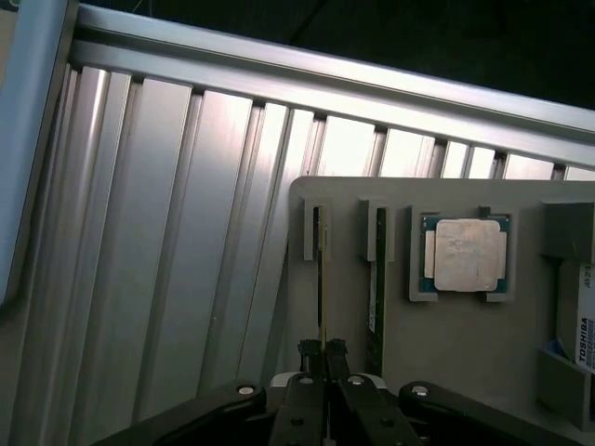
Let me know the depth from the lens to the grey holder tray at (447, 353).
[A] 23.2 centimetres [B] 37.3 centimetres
A
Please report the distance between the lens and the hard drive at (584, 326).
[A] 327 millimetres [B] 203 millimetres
B
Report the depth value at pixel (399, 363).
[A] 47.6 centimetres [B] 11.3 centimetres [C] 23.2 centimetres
C
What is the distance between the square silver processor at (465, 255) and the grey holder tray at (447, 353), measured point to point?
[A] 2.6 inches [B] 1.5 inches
A
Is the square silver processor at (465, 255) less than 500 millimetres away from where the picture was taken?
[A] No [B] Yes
B
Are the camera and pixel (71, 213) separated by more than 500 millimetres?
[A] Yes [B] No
B
